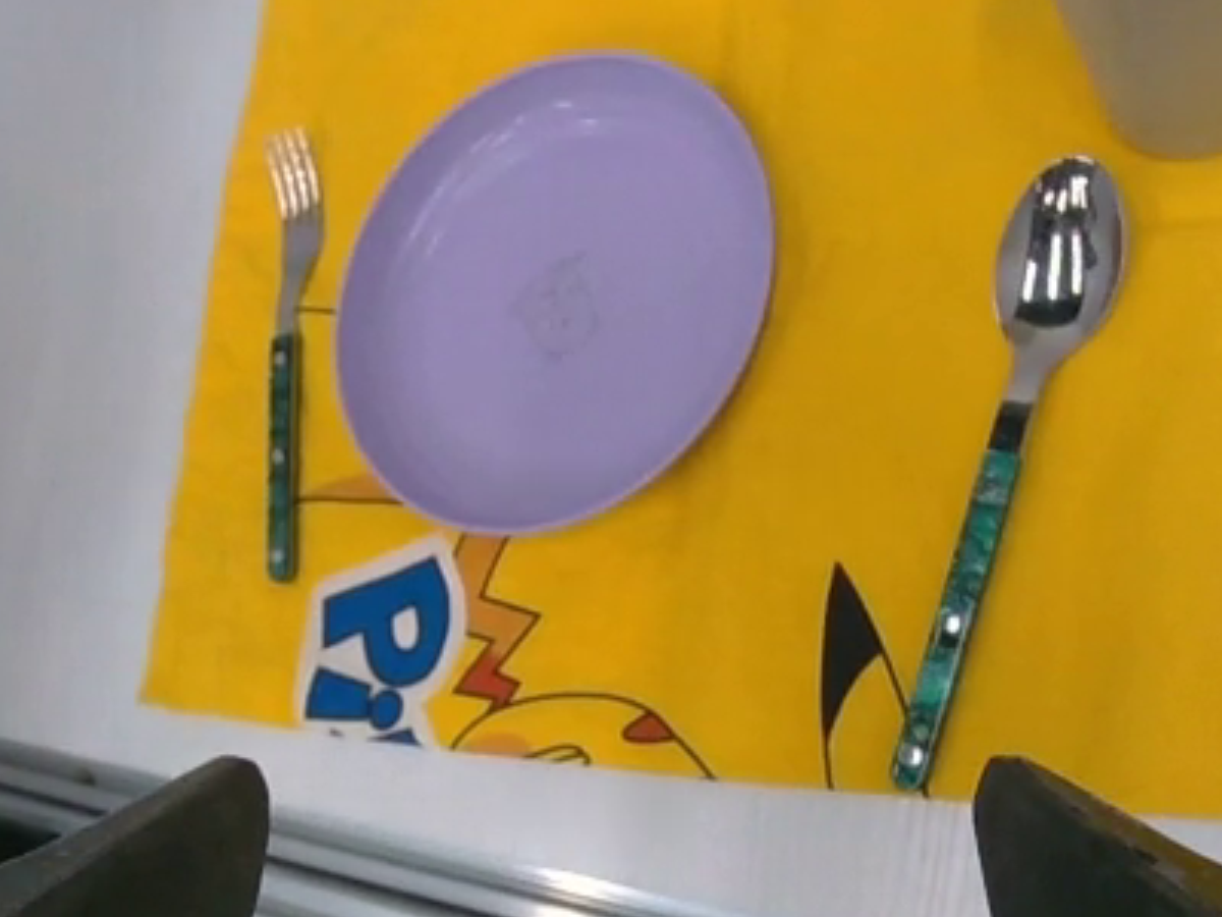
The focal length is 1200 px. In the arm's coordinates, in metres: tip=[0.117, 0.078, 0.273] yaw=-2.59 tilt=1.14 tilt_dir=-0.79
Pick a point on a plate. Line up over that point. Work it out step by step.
Plate: at (560, 288)
Where the gripper would land: (995, 834)
Gap right in the image ≈ -0.162 m
Gap up in the image ≈ 0.224 m
Image right, in the arm's axes = (cos(yaw), sin(yaw)) = (cos(-2.59), sin(-2.59)) = (-0.852, -0.524)
Image up, in the arm's axes = (-sin(yaw), cos(yaw)) = (0.524, -0.852)
Move = gap right × image right + gap up × image up = -0.162 × (-0.852, -0.524) + 0.224 × (0.524, -0.852) = (0.255, -0.106) m
Goal = tip + move = (0.117, 0.078) + (0.255, -0.106) = (0.372, -0.028) m
Length of the move = √(0.255² + (-0.106)²) = 0.276 m
Lined up already (within 0.02 m)? 0.276 ≥ 0.02, so no
